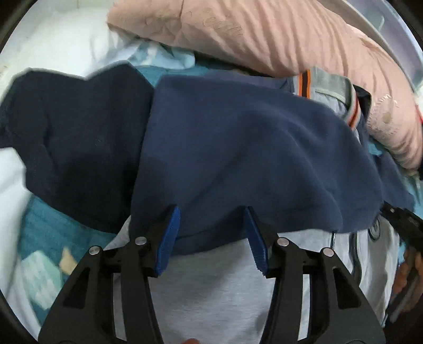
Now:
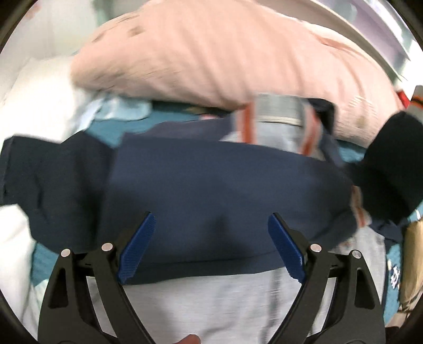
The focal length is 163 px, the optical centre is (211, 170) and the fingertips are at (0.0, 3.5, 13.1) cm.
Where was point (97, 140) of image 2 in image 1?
[139, 75]
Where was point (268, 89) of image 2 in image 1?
[320, 66]
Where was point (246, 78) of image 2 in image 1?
[302, 50]
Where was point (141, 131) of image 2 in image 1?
[193, 75]
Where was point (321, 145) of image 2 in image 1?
[359, 128]
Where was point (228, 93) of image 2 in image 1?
[283, 60]
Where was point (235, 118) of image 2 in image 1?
[295, 82]
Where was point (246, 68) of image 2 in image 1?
[303, 42]
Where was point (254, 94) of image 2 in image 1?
[306, 67]
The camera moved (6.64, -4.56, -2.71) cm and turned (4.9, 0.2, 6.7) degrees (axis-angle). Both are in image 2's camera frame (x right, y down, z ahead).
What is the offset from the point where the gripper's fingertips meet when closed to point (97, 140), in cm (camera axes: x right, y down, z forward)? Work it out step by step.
In image 1: (139, 75)
Lens distortion: too large to triangulate
Depth by eye ≈ 17.6 cm
Right of the camera ≈ -15.2 cm
Down from the camera ≈ -4.0 cm
Offset = (right, down, depth) − fingertips = (-15.2, -4.0, 17.6) − (0.0, 3.5, 13.1) = (-15.2, -7.5, 4.5) cm
Between the fingers? no
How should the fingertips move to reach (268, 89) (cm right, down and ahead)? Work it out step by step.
In image 1: (320, 66)
Lens distortion: too large to triangulate
Depth by eye ≈ 22.2 cm
Right of the camera ≈ 8.8 cm
Down from the camera ≈ -12.6 cm
Offset = (right, down, depth) − fingertips = (8.8, -12.6, 22.2) − (0.0, 3.5, 13.1) = (8.8, -16.1, 9.1) cm
Between the fingers? no
